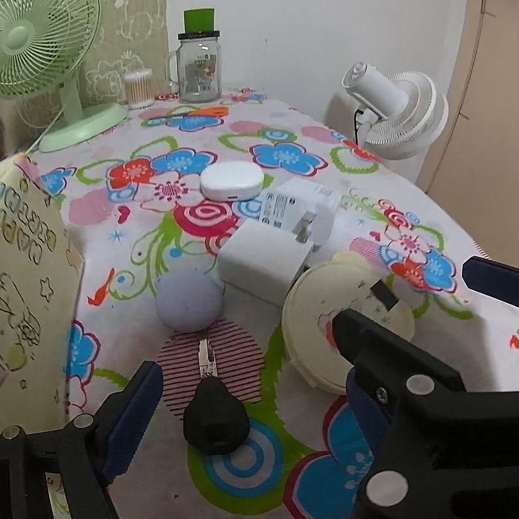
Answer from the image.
<question>What width must the gripper clear to close on the lilac ball?</question>
<answer>3.8 cm</answer>
<question>How much distance separates the camera from the lilac ball?</question>
<answer>15.0 cm</answer>
<question>Which has the larger depth value, the black car key or the white puck?</question>
<answer>the white puck</answer>
